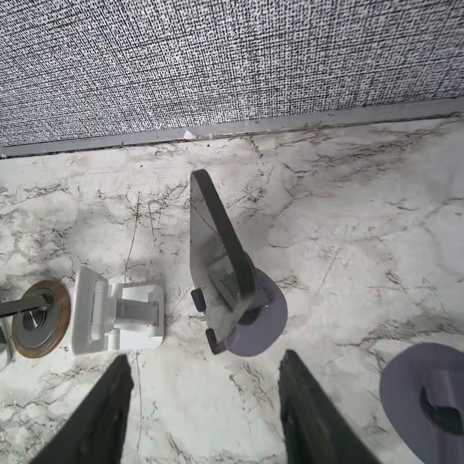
Question: What's the distance to the wooden disc at (50, 285) from the camera position (inches)?
Answer: ~14.2 in

Question: What is the distance that the fingertips are from the small white folding stand at (117, 313) (inches)?
Answer: ~6.2 in

Question: The wooden disc at (50, 285) left of the gripper? Return a boolean.
Answer: True

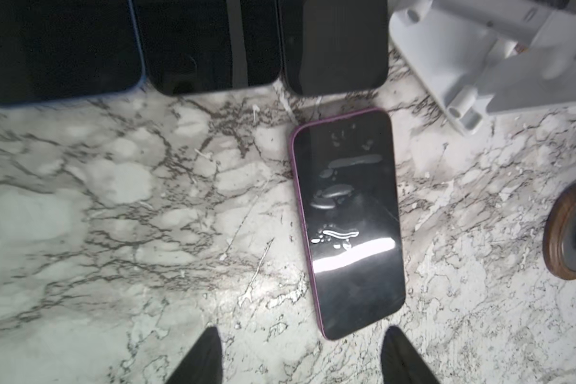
Question: What's the distance to the white stand at (444, 5) from the camera position (inches)?
Answer: ~7.4 in

Question: What is the distance that the fingertips are from the purple-edged phone at (342, 154) (inches)?
Answer: ~4.9 in

Question: The white stand at (444, 5) left of the gripper? Return a boolean.
Answer: False

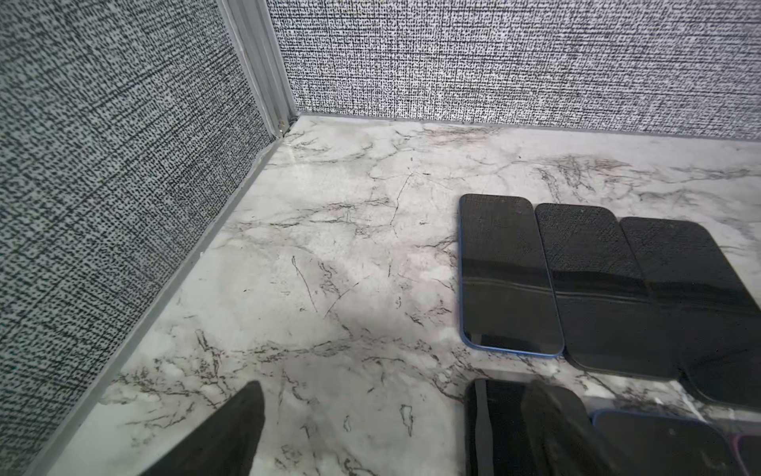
Question: What's the distance to the dark phone at (672, 445) from the camera position (inches)?
Answer: ~5.9 in

Question: The dark phone at (672, 445) left of the gripper? Return a boolean.
Answer: False

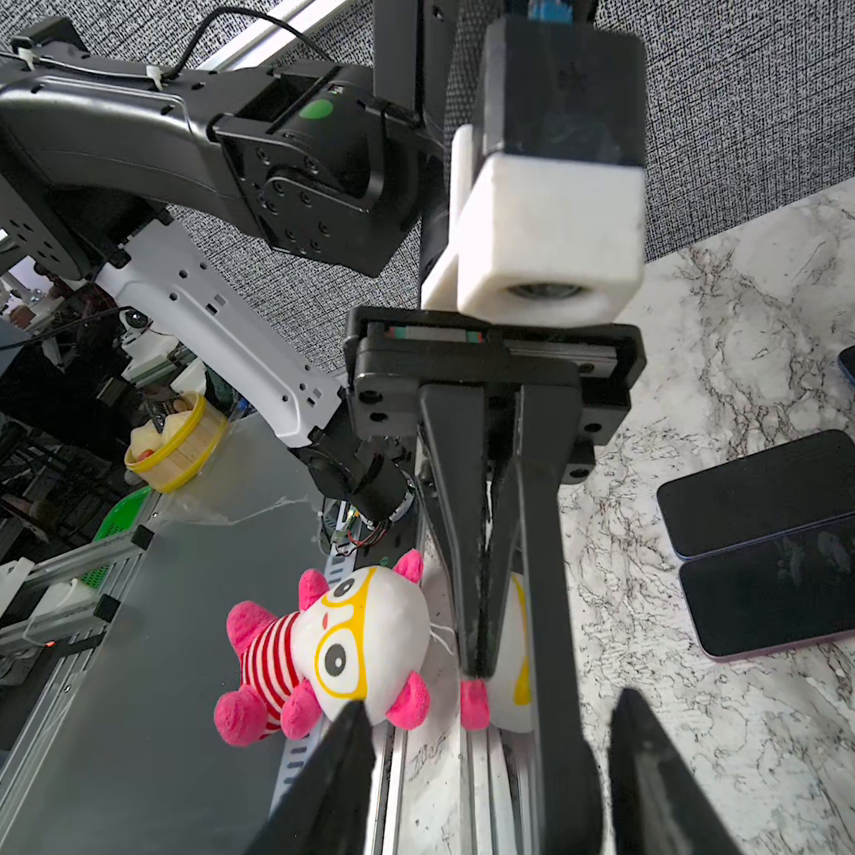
Question: What's the distance to the black phone at (838, 580) from the camera position (inches)?
Answer: ~13.3 in

Question: The black phone at (838, 580) left of the gripper? Return a boolean.
Answer: False

